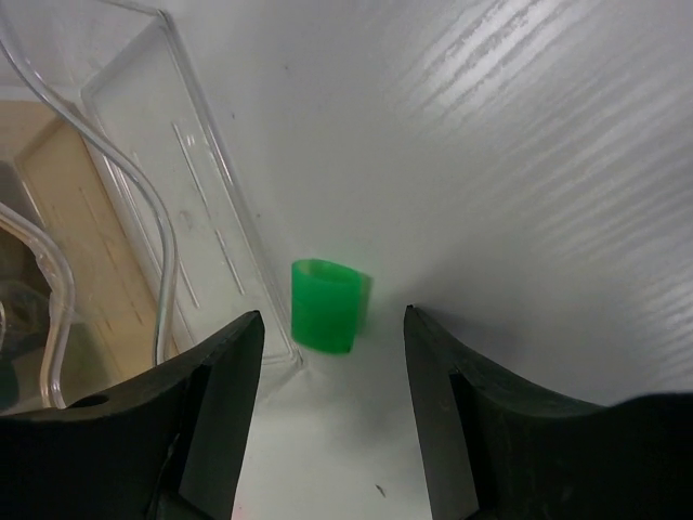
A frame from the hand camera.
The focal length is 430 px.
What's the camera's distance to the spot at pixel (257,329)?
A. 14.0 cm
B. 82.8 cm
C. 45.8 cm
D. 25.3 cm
A
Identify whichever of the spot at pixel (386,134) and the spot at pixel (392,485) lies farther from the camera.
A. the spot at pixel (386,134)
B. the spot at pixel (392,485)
B
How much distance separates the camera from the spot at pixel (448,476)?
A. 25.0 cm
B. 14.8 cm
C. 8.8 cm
C
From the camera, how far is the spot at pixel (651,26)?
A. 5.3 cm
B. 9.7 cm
B
